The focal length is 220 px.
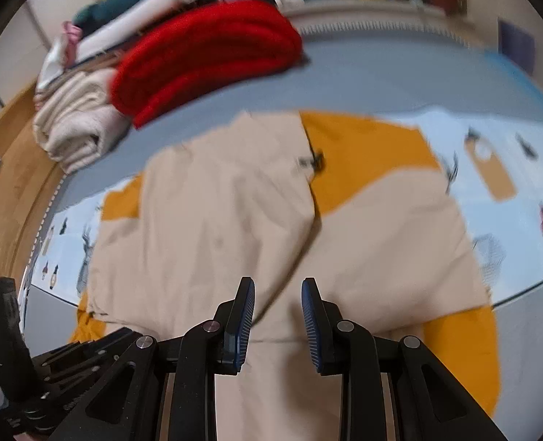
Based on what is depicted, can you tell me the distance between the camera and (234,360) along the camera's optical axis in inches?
2.64

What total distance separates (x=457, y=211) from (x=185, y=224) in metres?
0.325

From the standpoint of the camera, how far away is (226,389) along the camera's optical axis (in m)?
0.166

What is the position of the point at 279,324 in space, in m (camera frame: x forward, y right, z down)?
(0.192, 0.007, 0.096)

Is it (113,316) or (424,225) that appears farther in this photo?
(113,316)

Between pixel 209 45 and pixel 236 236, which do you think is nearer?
pixel 236 236

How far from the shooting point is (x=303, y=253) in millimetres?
221

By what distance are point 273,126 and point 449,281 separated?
0.290m

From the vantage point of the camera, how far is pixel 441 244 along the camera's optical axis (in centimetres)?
16.1

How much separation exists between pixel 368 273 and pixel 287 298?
8.0 cm

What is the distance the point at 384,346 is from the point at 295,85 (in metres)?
0.506

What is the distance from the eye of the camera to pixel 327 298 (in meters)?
0.191

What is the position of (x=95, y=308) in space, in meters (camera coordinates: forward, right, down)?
(0.256, -0.286, 0.141)

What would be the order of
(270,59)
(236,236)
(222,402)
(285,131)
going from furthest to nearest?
(270,59), (285,131), (236,236), (222,402)

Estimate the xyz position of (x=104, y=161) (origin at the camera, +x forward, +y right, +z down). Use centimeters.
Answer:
(58.3, -56.6, -20.3)

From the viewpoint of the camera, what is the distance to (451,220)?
0.169 metres

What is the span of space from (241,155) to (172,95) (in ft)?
1.332

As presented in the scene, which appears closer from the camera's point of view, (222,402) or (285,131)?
(222,402)

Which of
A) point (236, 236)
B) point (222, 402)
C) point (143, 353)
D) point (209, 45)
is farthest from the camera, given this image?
point (209, 45)

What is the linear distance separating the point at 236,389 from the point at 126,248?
26.1 cm

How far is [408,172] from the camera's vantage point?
200mm

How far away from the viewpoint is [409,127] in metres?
0.270

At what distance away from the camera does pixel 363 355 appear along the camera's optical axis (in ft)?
0.192
